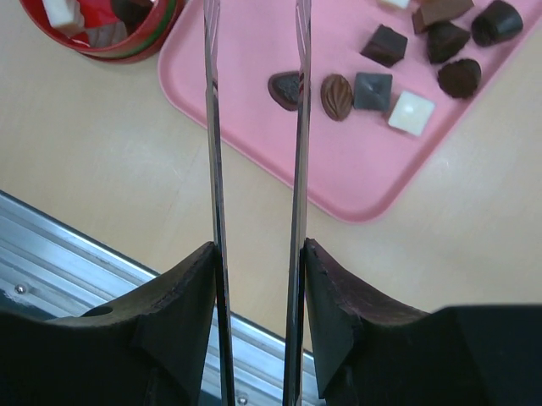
Q1. Swinging the camera left or right would put the cream-white square at column 412, row 110 farther from the centre of view. Which is it?
1: right
2: left
A1. 2

Q2. To bring the dark square at column 384, row 48 to the middle of the view, should the viewport pan left or right?
1: left
2: right
A2. 2

Q3. If x were measured rightward from the left edge, which of the dark square at column 384, row 48 and the image centre would have the higher x, the object or the centre?
1: the centre
2: the object
A3. 2

Q4. If the gripper pulled the cream-white square at column 412, row 110 sideways toward itself, which way would the cream-white square at column 412, row 110 slide, right or left, from the camera's view?
1: left
2: right
A4. 1

Q5. The pink tray at column 364, row 161 would linger in the frame longest under a pan in which direction, right or left?
1: right
2: left
A5. 1

